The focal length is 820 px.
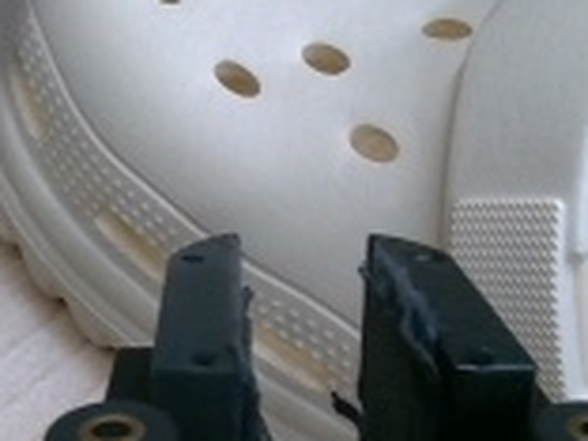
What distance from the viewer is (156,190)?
14.8 centimetres

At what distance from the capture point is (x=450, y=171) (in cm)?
13.2

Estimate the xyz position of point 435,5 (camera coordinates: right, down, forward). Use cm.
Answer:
(2.6, -4.0, 16.0)

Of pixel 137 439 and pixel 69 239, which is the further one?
pixel 69 239

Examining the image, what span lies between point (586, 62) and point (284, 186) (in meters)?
0.050

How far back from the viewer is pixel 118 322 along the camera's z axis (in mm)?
165

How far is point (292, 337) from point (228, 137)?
37 mm

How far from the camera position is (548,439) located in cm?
7.3

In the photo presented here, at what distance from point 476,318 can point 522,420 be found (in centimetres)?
1.2

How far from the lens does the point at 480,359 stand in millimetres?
78

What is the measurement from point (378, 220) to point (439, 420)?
6.0 centimetres

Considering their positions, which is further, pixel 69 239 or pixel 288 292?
pixel 69 239

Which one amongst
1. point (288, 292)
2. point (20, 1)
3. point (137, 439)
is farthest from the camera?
point (20, 1)

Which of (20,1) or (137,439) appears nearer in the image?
(137,439)

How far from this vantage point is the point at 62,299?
7.01 inches

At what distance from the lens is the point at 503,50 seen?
0.440 ft

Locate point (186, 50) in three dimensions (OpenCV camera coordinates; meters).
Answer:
(-0.020, -0.030, 0.149)

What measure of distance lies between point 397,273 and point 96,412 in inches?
1.56

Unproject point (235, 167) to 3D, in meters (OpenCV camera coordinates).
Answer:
(-0.011, -0.009, 0.144)

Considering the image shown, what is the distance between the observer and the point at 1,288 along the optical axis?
0.178 metres

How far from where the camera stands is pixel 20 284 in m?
0.180

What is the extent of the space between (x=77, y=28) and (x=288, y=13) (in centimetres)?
3.9

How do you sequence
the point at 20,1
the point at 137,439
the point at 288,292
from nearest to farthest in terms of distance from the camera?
the point at 137,439, the point at 288,292, the point at 20,1
